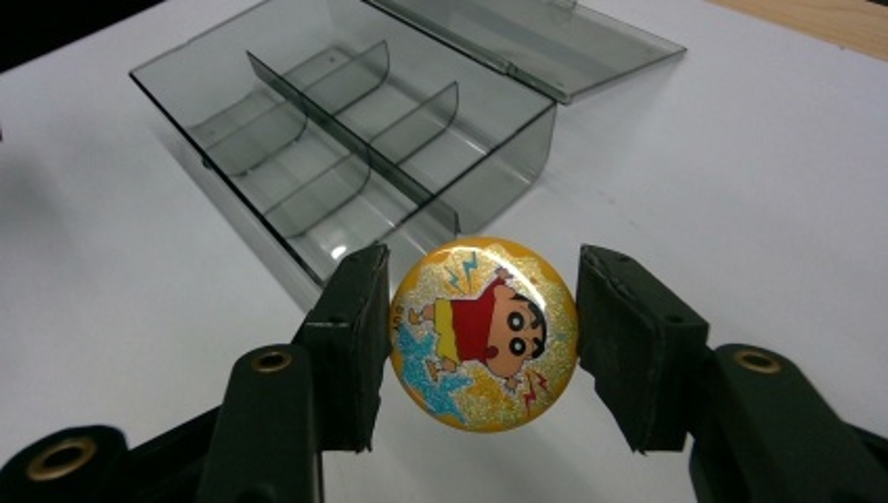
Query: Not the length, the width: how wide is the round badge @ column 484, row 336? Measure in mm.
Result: 37 millimeters
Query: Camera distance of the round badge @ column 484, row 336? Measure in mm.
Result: 89 millimeters
